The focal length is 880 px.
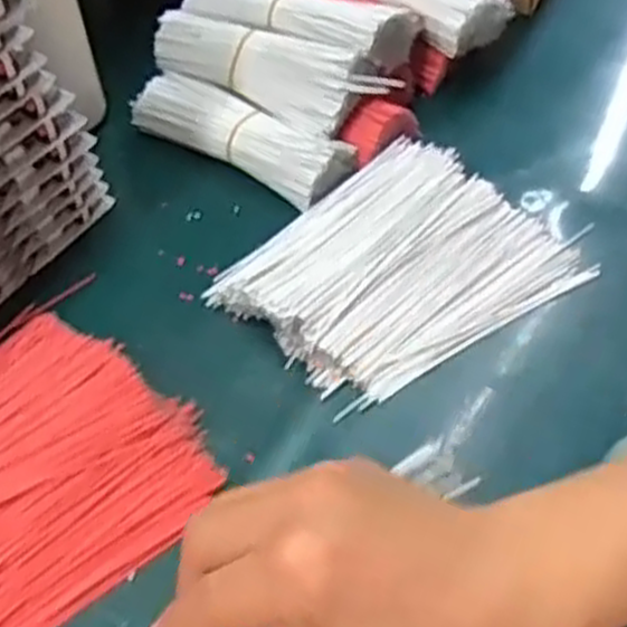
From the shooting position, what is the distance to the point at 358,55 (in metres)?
0.510

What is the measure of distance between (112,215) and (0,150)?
9.8 centimetres

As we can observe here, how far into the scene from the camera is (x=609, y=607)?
280 millimetres

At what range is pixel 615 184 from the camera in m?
0.510

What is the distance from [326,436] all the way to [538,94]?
0.866ft

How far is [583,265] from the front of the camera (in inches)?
18.80

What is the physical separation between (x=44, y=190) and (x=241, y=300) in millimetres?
127

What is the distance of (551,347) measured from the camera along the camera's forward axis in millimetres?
447

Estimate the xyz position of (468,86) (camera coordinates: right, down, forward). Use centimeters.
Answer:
(9.9, -14.5, 56.9)

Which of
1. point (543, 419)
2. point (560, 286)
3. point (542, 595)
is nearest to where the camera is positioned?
point (542, 595)

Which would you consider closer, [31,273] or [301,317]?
[301,317]

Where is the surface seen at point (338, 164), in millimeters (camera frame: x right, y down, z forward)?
(14, -85, 509)

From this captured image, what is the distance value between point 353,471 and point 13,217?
0.869ft

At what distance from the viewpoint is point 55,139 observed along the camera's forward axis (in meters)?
0.465

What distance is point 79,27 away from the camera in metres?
0.539

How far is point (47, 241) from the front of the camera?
1.661 feet

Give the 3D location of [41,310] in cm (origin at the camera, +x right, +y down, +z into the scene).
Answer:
(-14.8, -0.2, 47.8)

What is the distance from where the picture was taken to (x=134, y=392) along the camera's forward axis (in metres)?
0.420

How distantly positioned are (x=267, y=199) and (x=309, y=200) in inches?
1.20

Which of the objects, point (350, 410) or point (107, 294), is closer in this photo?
point (350, 410)

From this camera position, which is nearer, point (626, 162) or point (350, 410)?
point (350, 410)

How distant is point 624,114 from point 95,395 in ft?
1.174

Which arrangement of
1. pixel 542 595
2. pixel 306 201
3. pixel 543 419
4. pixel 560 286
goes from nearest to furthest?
pixel 542 595, pixel 543 419, pixel 560 286, pixel 306 201
